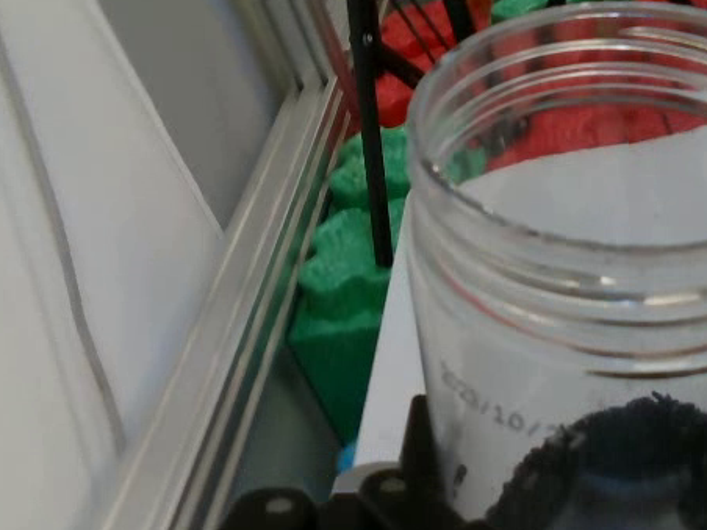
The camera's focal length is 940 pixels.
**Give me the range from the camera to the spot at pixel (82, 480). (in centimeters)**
66.3 cm.

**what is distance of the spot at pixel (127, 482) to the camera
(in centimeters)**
64.2 cm.

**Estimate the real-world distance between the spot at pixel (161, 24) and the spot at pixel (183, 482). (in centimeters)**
43.2 cm.

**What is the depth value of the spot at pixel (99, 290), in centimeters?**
71.3 cm.

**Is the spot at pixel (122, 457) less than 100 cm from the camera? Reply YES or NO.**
YES.

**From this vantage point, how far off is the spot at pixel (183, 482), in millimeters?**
624 mm.

